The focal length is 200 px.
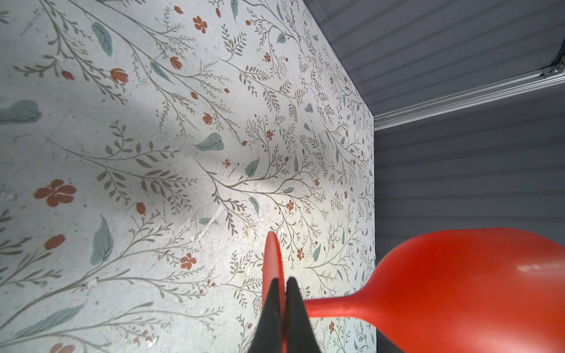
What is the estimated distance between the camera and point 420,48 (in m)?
0.503

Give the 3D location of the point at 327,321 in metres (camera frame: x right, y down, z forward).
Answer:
(0.080, 0.243, 0.356)

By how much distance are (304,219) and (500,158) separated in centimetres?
58.9

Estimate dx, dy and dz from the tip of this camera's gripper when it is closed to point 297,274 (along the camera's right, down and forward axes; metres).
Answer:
(0.024, 0.090, 0.213)

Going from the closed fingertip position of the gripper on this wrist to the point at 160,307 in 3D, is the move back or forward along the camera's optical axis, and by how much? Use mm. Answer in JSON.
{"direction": "forward", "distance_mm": 73}

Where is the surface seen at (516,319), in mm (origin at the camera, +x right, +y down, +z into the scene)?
(107, 61, 90)

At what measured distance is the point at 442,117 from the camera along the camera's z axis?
2.125ft

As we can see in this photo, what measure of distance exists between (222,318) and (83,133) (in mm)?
198

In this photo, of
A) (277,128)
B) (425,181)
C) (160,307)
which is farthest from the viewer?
(425,181)

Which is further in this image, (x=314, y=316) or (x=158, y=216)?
(x=158, y=216)

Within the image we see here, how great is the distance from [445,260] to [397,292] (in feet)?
0.096

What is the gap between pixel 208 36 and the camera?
0.229 meters

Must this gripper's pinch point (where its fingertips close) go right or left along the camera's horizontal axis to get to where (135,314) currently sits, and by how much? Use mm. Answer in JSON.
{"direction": "left", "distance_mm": 114}

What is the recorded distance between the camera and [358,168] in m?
0.552

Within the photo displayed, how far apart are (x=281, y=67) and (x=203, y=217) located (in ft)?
0.837

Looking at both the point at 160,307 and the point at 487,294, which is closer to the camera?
the point at 487,294

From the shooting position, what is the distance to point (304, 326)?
0.066 m

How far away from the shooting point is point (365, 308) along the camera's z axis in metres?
0.106

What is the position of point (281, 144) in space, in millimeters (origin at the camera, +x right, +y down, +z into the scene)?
(-3, -47, 309)

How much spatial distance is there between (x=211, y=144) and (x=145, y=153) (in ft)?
0.209

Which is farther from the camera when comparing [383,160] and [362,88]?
[383,160]

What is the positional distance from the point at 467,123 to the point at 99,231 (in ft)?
2.789

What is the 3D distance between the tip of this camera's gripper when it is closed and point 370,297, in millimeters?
51

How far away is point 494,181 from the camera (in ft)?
1.710

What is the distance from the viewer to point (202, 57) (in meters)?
0.220

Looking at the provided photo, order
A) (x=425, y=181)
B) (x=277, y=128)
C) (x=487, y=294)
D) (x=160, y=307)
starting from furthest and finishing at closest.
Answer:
(x=425, y=181) > (x=277, y=128) > (x=160, y=307) > (x=487, y=294)

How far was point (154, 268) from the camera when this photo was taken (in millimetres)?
167
